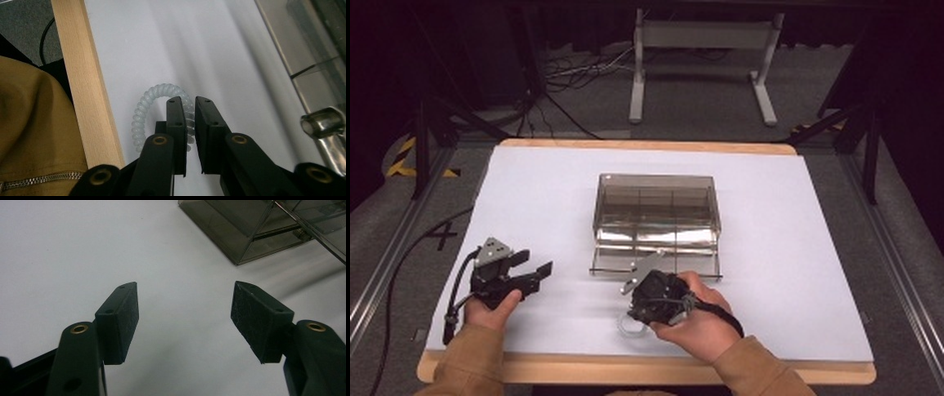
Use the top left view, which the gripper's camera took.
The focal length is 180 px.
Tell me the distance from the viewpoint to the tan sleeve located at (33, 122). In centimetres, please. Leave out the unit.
18.3
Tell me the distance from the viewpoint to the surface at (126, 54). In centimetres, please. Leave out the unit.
16.8
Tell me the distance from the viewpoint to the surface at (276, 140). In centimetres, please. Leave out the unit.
14.9
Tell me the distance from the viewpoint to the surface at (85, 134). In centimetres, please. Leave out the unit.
17.1
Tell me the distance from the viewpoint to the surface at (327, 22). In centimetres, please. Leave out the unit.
14.4
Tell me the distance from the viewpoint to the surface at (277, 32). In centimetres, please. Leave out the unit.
17.1
